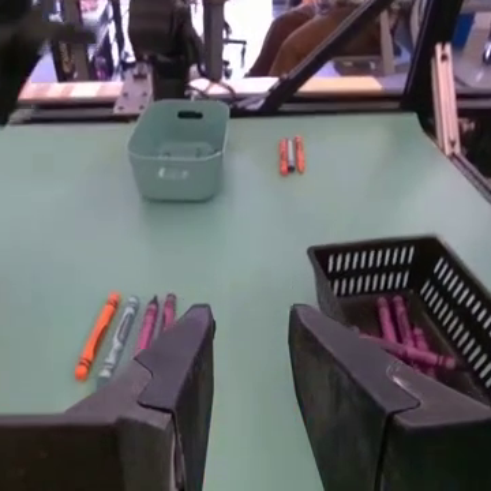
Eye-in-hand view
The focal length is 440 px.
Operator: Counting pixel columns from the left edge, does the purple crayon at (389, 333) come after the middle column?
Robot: yes
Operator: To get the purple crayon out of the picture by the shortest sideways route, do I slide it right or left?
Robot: right
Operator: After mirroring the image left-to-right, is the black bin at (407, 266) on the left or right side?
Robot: left
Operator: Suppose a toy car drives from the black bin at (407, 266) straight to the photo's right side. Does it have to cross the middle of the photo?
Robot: no
